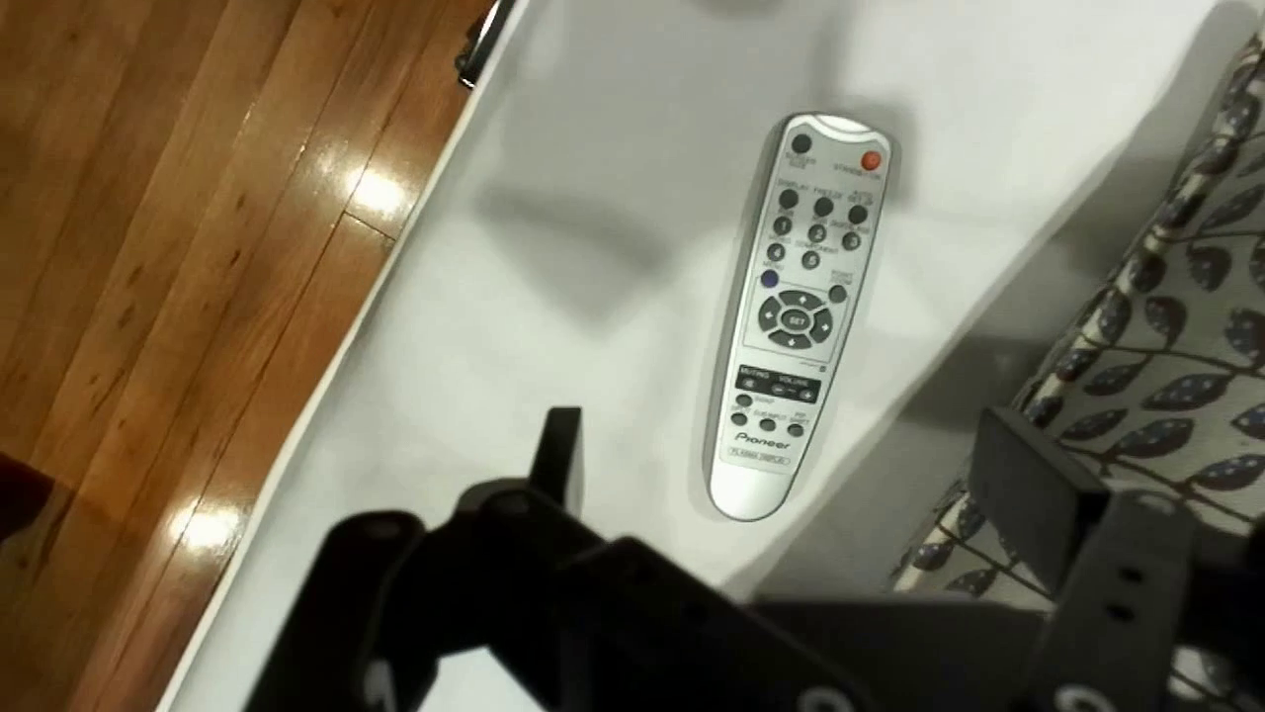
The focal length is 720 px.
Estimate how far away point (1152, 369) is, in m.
0.225
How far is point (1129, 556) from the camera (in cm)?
9.5
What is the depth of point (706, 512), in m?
0.322
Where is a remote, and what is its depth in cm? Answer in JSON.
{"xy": [823, 174], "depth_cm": 29.1}
